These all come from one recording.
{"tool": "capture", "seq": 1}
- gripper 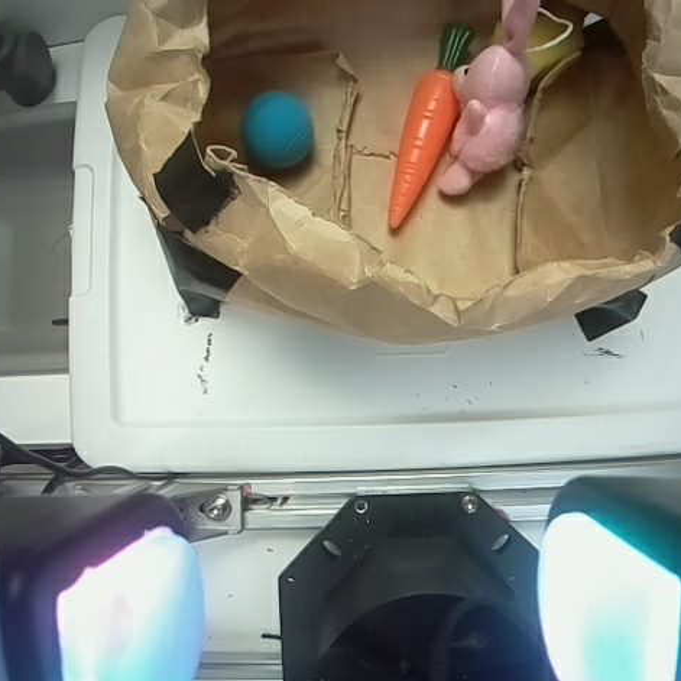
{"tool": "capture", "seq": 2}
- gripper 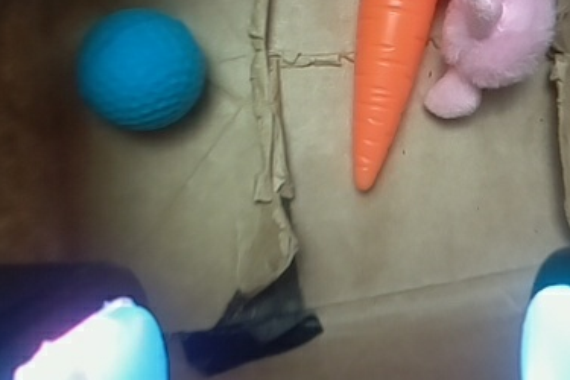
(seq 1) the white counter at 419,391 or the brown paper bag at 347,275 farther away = The white counter
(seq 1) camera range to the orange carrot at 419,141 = 270 millimetres
